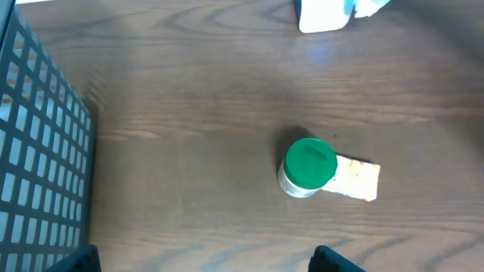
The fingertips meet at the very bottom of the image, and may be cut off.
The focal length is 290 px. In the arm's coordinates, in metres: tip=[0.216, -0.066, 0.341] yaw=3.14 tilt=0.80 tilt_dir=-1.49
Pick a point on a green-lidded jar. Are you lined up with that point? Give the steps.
Green-lidded jar: at (308, 169)
Spot straight below the gripper: (220, 262)
Gap right in the picture: about 0.115 m
Gap up in the picture: about 0.113 m
Picture right, in the arm's axes = (cos(yaw), sin(yaw)) = (cos(3.14), sin(3.14)) = (-1.000, 0.002)
Picture up, in the arm's axes = (-sin(yaw), cos(yaw)) = (-0.002, -1.000)
Move = gap right * picture right + gap up * picture up = 0.115 * (-1.000, 0.002) + 0.113 * (-0.002, -1.000) = (-0.115, -0.113) m
Goal = tip + move = (0.216, -0.066) + (-0.115, -0.113) = (0.101, -0.179) m
Distance to move = sqrt((-0.115)^2 + (-0.113)^2) = 0.161 m
Lined up (within 0.02 m)? 0.161 >= 0.02, so no
